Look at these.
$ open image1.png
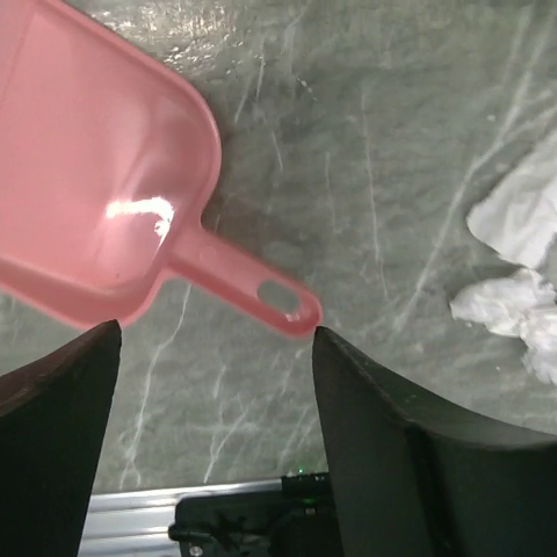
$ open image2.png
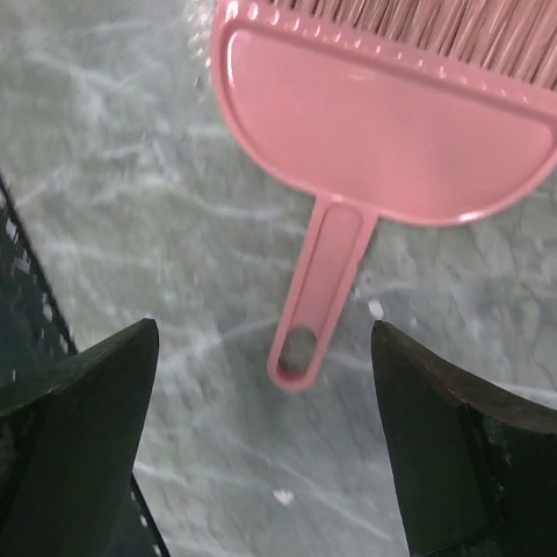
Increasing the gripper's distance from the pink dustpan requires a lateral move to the left.
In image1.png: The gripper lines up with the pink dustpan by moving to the left.
